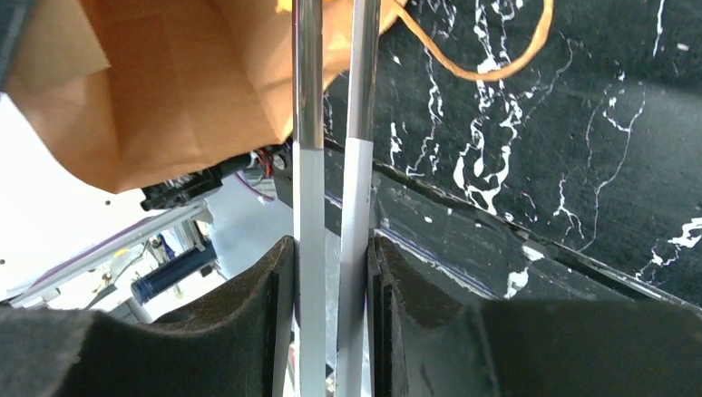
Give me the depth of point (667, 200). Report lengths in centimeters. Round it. 20 centimeters
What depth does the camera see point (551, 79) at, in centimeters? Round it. 22 centimeters
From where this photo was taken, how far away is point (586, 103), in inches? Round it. 8 inches
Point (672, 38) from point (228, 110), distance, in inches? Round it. 11 inches
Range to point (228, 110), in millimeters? 321 millimeters
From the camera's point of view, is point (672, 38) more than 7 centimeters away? yes
